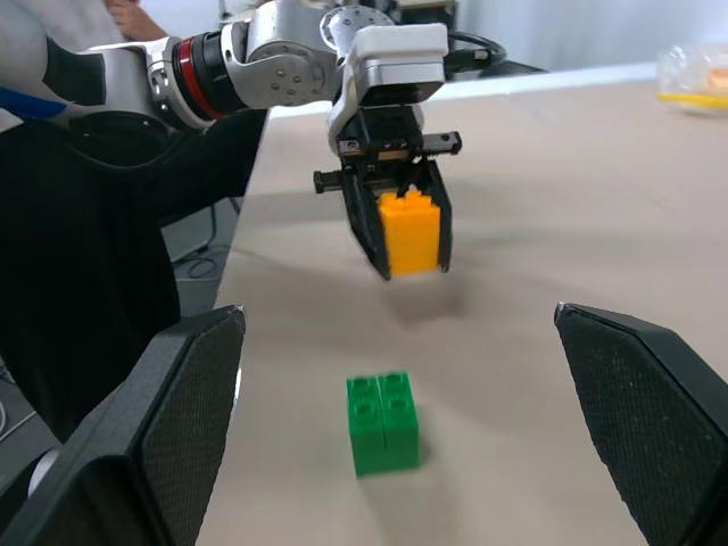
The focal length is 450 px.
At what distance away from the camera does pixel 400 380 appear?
19.7 cm

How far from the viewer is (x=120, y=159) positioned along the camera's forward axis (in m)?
0.374

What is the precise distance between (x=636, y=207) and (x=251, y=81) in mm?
329

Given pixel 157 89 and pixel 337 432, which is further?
pixel 157 89

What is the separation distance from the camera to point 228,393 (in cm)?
8.6

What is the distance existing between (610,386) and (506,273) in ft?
0.803

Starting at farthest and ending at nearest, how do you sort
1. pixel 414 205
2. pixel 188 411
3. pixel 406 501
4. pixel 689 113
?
1. pixel 689 113
2. pixel 414 205
3. pixel 406 501
4. pixel 188 411

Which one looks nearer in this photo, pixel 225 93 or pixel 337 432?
pixel 337 432

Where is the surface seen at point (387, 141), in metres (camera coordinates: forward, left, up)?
(0.276, -0.017, 0.081)

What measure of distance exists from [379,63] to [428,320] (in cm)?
15.1

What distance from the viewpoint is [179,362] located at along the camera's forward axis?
6.9cm

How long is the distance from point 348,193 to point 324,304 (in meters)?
0.076

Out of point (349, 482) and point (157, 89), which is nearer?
point (349, 482)

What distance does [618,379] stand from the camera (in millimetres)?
79

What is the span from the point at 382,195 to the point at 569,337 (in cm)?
20.1

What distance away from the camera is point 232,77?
1.065ft

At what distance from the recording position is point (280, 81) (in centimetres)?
32.3

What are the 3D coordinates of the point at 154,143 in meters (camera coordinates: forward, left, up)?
(0.369, 0.168, 0.107)

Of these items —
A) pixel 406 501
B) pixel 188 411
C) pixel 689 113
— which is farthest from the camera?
pixel 689 113

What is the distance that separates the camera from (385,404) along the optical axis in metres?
0.192

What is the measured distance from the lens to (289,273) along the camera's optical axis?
1.130 ft

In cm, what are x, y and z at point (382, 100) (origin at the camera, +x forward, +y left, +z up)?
(25.9, -1.4, 10.0)

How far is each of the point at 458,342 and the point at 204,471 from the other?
210 mm
